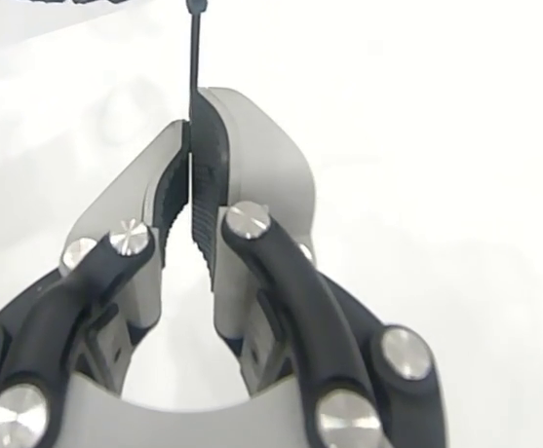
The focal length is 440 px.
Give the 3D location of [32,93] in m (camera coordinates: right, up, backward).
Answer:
(-0.238, 0.127, -0.382)

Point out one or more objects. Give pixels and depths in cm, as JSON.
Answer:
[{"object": "smooth white round-cornered table", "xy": [449, 140], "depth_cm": 37.0}]

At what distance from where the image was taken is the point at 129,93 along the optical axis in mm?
381

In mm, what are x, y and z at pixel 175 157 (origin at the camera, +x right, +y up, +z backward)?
(-24, 17, -107)

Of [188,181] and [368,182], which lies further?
[368,182]

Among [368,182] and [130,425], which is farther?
[368,182]

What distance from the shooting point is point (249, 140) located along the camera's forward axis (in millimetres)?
103

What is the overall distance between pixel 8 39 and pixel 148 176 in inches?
59.78

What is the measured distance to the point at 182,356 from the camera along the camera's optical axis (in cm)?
33.1

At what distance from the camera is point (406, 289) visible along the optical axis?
13.53 inches

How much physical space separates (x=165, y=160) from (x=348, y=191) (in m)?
0.27

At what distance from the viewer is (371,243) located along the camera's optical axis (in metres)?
0.35

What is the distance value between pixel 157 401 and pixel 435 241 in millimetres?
225

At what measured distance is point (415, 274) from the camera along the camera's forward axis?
1.135 feet

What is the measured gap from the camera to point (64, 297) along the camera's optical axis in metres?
0.07

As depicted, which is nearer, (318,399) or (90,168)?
(318,399)

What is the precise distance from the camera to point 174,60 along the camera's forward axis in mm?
391

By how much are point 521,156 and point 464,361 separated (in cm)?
15.5
